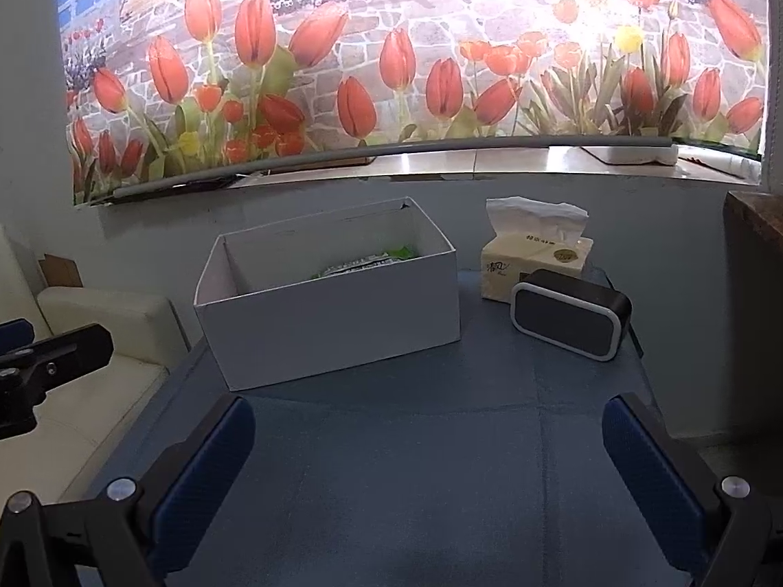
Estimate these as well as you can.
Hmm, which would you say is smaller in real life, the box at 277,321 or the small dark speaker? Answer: small dark speaker
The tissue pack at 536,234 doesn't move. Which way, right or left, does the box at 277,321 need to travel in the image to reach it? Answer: right
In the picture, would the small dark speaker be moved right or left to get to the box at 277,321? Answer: left
